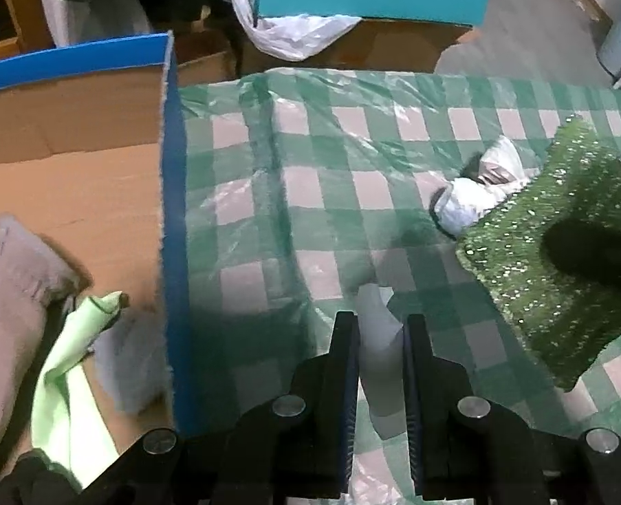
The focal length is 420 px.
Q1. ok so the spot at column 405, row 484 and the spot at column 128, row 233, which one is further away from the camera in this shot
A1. spot at column 128, row 233

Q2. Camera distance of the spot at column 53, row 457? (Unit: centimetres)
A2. 21.9

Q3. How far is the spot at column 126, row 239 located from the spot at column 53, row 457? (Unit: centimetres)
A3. 16.7

